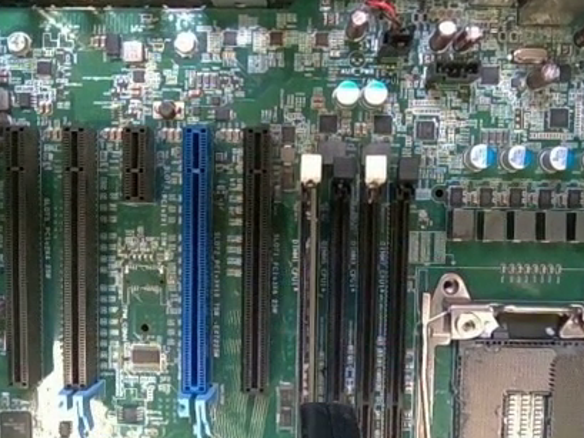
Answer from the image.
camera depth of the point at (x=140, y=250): 19.8 cm.
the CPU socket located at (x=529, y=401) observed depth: 19.4 cm.
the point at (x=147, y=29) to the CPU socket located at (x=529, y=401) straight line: 18.6 cm.
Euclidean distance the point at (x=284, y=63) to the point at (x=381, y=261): 7.6 cm.
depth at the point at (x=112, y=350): 19.8 cm.
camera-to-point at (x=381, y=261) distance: 19.4 cm.
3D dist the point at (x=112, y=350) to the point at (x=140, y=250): 3.8 cm.
